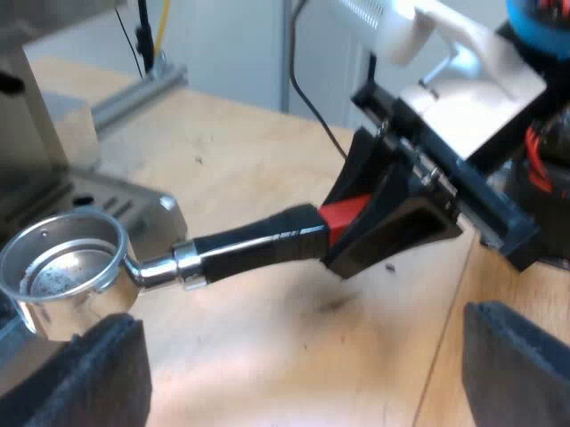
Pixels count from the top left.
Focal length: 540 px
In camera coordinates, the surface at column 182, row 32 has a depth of 142.9 centimetres.
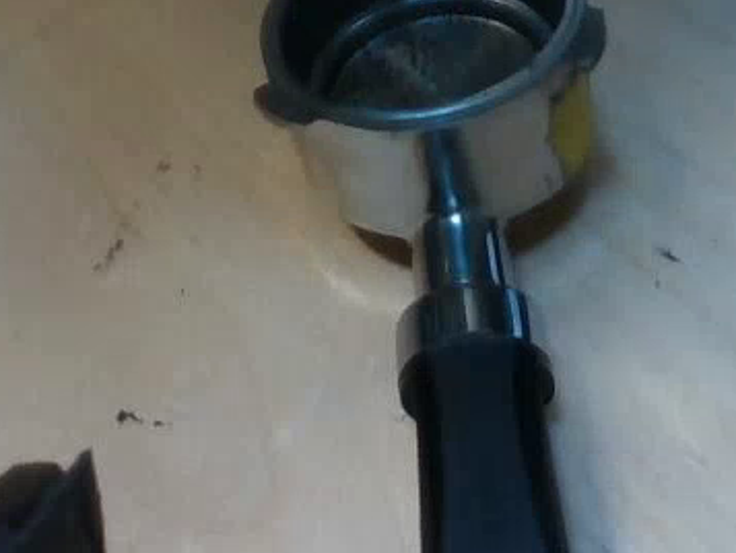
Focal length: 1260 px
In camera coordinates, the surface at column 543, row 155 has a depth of 22.0 centimetres.
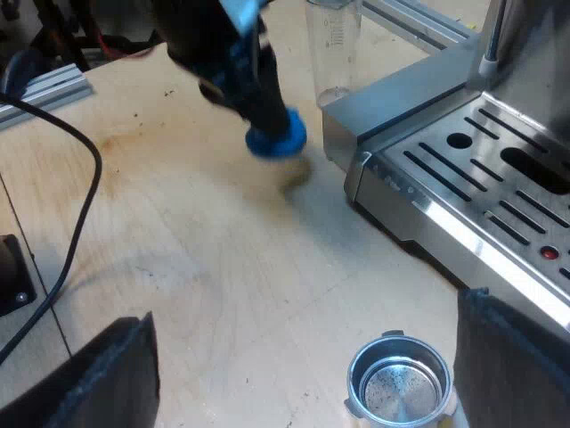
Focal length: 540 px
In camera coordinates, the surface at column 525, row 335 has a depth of 9.0 centimetres.
